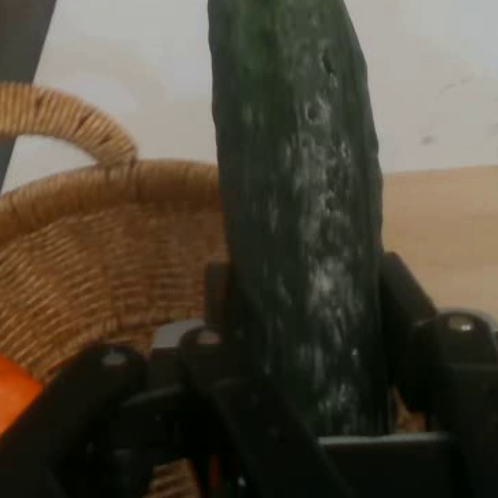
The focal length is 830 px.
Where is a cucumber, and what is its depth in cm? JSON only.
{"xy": [297, 143], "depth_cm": 16.3}
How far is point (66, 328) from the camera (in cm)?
35.8
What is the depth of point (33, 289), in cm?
35.1
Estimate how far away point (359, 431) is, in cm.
15.4
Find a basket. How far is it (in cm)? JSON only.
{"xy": [92, 253], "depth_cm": 35.1}
